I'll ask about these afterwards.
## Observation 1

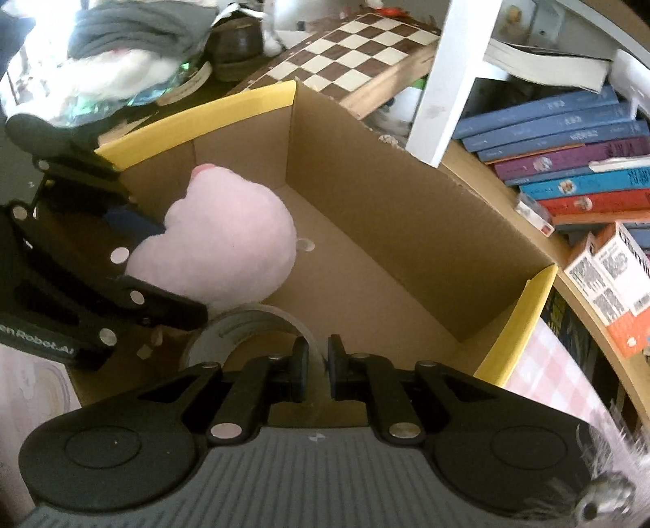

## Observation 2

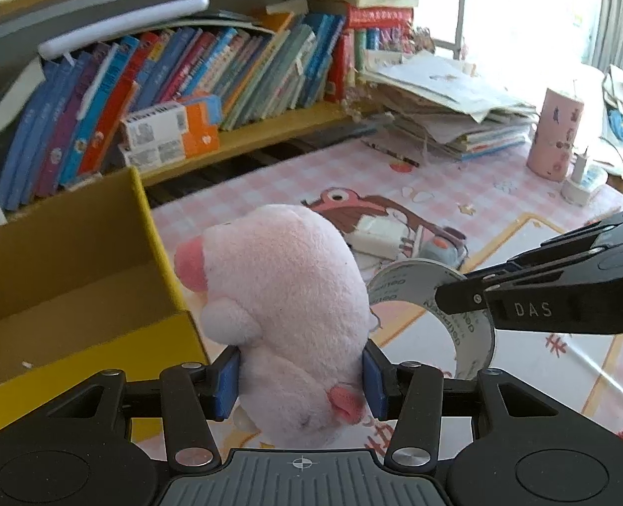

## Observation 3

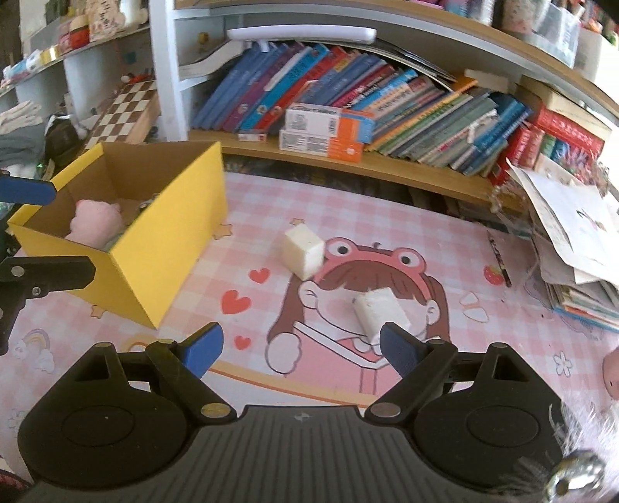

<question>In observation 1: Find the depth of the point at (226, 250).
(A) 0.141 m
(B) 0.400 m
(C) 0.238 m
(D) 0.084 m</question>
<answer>(A) 0.141 m</answer>
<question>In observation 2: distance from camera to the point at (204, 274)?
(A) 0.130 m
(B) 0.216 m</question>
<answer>(A) 0.130 m</answer>
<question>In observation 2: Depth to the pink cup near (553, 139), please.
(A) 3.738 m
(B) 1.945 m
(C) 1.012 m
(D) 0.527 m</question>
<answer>(D) 0.527 m</answer>
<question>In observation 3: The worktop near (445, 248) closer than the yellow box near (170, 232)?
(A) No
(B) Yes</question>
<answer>(A) No</answer>
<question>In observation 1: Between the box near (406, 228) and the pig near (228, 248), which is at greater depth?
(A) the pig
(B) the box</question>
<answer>(B) the box</answer>
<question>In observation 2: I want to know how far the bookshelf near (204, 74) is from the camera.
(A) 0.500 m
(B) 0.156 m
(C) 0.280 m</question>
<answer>(A) 0.500 m</answer>
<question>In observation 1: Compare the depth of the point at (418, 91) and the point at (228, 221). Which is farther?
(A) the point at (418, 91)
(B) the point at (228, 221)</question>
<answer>(A) the point at (418, 91)</answer>
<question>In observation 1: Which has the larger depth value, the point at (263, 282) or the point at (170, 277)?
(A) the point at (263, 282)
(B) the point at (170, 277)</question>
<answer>(A) the point at (263, 282)</answer>
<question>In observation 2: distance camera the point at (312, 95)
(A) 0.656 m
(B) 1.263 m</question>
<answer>(A) 0.656 m</answer>
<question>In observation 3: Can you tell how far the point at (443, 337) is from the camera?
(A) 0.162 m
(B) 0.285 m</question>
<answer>(B) 0.285 m</answer>
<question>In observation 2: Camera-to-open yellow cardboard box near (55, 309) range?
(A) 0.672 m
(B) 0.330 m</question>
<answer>(B) 0.330 m</answer>
